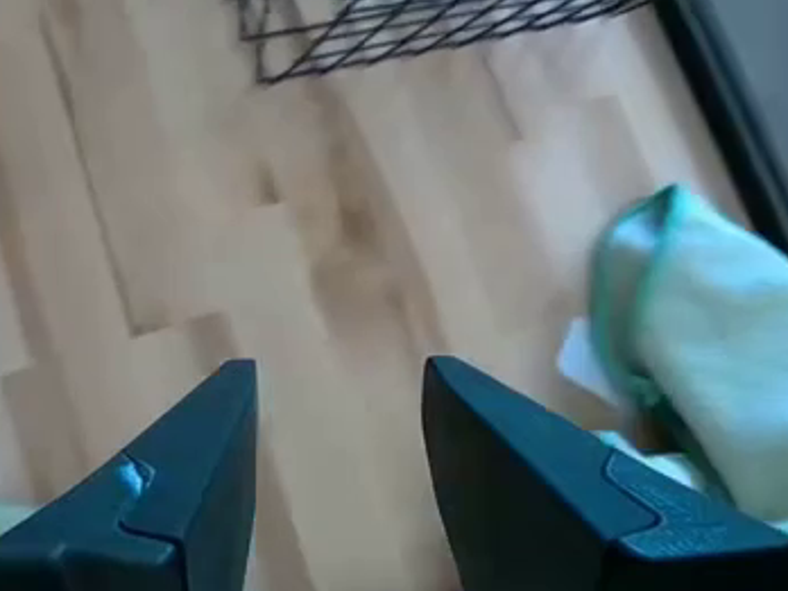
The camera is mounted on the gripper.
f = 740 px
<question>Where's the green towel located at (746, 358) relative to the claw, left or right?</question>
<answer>right</answer>
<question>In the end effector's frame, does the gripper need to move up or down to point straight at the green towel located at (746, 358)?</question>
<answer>down</answer>
